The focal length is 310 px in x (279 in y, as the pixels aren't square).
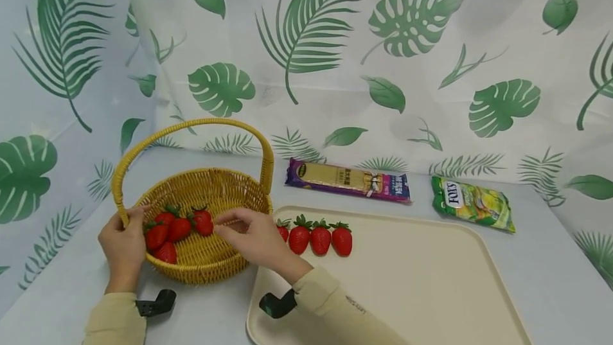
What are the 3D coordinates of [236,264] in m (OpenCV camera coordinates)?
(-0.122, 0.177, 0.545)

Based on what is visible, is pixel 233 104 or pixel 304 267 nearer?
pixel 304 267

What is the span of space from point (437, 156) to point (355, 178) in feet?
0.68

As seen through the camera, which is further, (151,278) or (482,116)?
(482,116)

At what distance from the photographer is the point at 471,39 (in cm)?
55.2

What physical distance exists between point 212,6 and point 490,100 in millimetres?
574

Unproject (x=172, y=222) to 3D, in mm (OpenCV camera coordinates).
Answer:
(-258, 108, 589)

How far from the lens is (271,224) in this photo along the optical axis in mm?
464

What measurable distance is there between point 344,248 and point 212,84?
1.517 feet

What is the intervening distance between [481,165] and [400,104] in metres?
0.29

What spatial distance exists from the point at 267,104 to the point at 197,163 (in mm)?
295

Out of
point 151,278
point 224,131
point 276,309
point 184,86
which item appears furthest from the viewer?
point 224,131

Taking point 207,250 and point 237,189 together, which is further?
point 237,189

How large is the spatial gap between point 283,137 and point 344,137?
150mm

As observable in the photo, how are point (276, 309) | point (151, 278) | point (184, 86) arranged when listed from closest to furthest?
point (276, 309), point (151, 278), point (184, 86)

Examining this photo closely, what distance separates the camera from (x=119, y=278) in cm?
44.2

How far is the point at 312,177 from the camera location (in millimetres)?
744

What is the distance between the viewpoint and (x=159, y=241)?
1.739 ft

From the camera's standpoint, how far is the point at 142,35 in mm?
558

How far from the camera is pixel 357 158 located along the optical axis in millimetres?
803

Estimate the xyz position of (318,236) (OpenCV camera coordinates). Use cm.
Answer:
(2.1, 13.5, 60.0)

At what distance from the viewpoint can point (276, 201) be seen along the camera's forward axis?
0.69 metres

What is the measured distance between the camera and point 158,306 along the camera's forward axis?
1.512 feet
